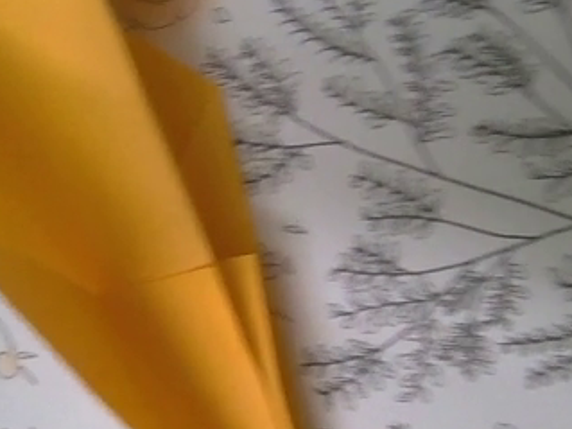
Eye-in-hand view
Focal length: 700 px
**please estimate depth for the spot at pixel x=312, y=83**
around 5.9 inches

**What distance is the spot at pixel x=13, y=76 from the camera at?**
around 6.2 inches

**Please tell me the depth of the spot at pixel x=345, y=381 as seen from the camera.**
around 6.0 inches

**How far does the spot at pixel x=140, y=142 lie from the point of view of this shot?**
around 5.9 inches

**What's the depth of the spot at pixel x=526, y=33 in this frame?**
around 5.3 inches

